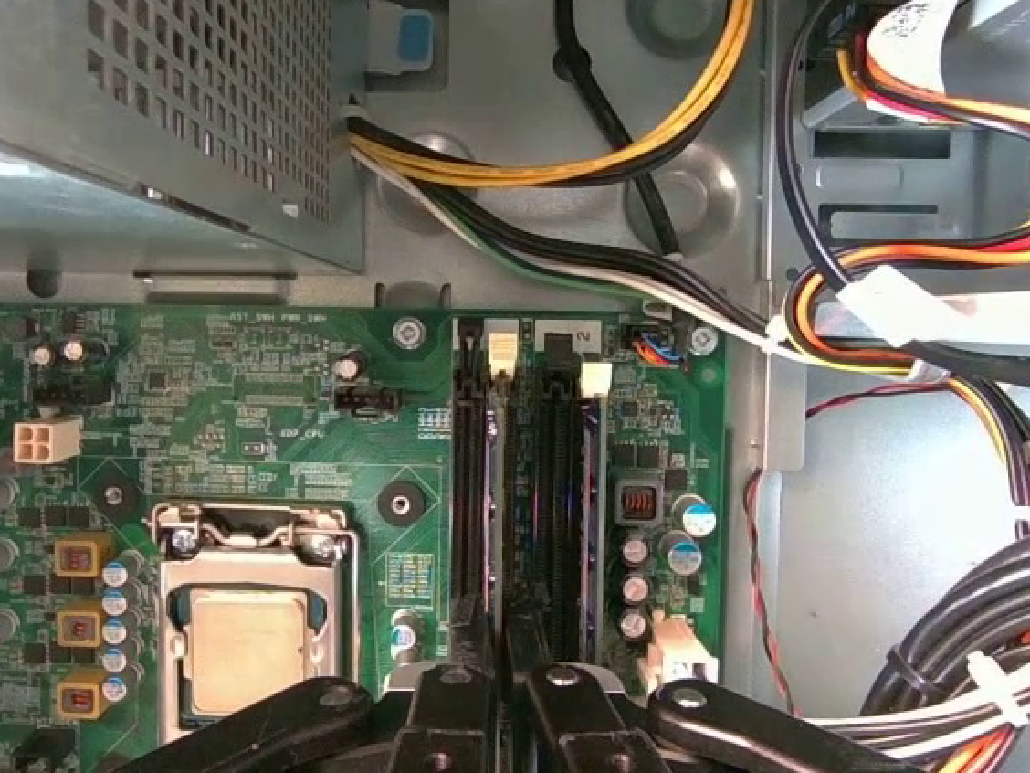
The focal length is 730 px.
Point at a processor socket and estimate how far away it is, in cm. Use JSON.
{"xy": [258, 580], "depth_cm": 18.0}
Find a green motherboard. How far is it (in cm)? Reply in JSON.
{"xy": [10, 543], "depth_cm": 18.8}
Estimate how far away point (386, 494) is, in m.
0.18
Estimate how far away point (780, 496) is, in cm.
19.1
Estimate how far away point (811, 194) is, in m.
0.18
